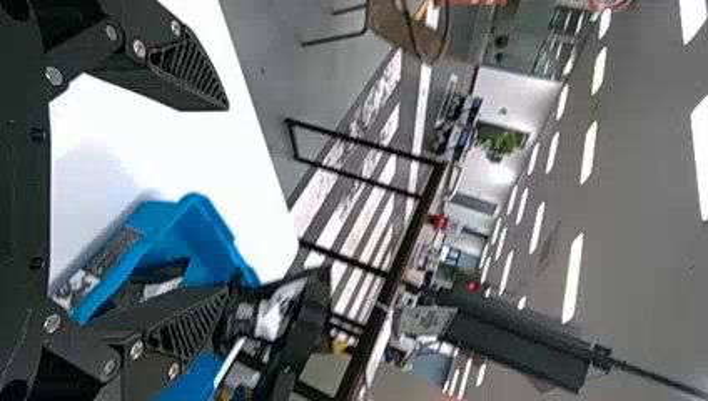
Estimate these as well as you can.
Depth-wise, pixel (677, 208) or pixel (528, 62): which comes first? Tell me briefly.
Pixel (677, 208) is nearer the lens.

Estimate the distance between the camera and pixel (436, 201). Tell me briefly.
It's 186 cm away.

Give the depth of pixel (399, 152) relative to the camera. Tell me briefly.
Estimated at 190 cm.

Give me the depth of pixel (680, 218). Tell me briefly.
About 299 cm.

If I'm looking through this camera, how far away is pixel (309, 74)? Tell me briefly.
It's roughly 220 cm from the lens.

Tell me the distance from the viewpoint to pixel (658, 72). Tell me briefly.
Depth: 436 cm.

If you measured straight from pixel (528, 62) to pixel (658, 72) with a ruler, what would you get? Tell me briefly.
The distance is about 615 cm.

